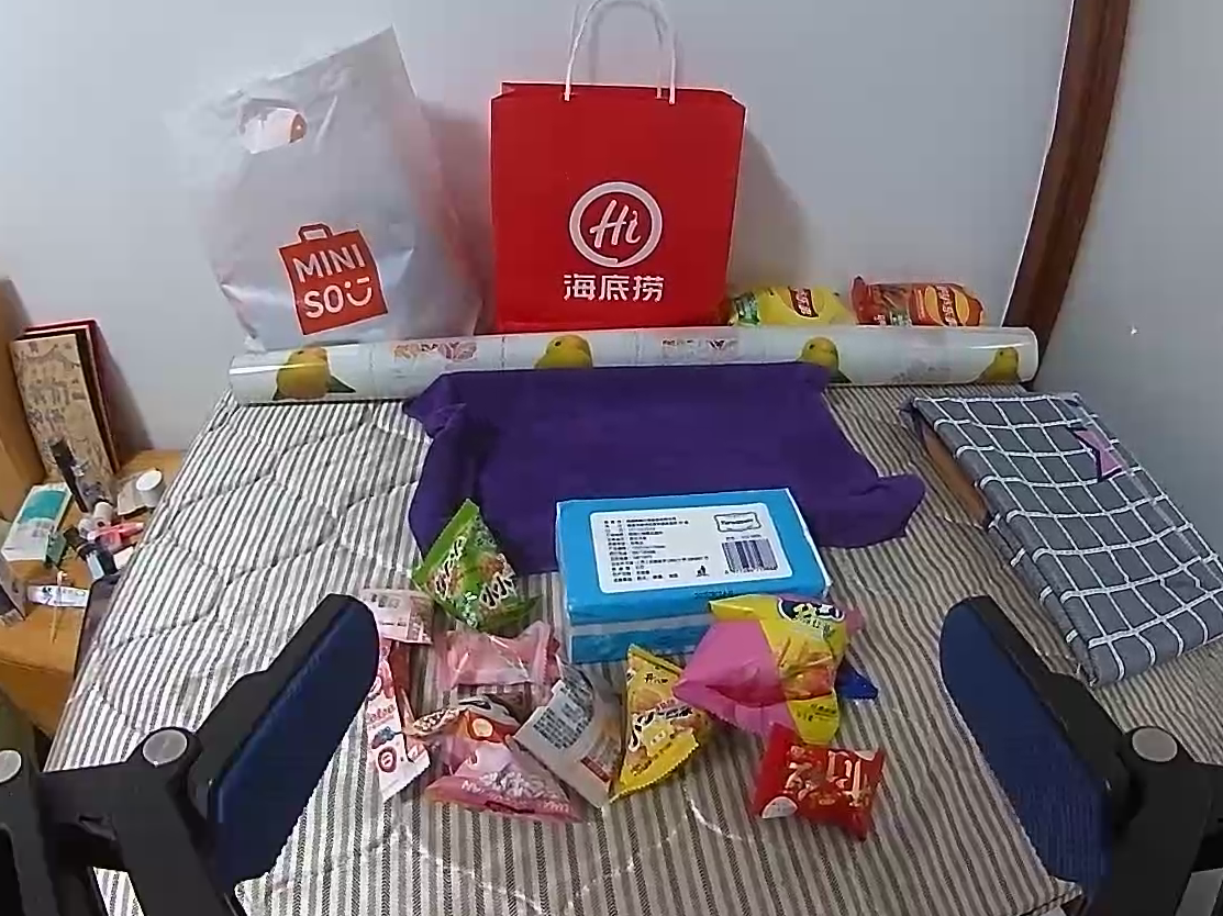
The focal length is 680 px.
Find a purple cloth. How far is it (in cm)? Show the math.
Location: (630, 443)
Endpoints: (419, 477), (867, 458)
Size in pixels = sqrt((867 - 419)^2 + (477 - 458)^2) = 448 px
Actual size: about 35.0 cm
Depth = focal length * actual size / size in pixels = 680 * 35.0 / 448 = 53.1 cm
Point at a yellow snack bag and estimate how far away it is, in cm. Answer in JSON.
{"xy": [657, 723], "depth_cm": 30.6}
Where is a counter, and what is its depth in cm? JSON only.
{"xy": [564, 909], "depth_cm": 25.5}
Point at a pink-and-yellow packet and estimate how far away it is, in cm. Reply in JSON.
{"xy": [767, 662], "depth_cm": 32.5}
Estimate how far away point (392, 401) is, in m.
0.603
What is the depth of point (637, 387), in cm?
62.0
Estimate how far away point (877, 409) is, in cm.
66.7
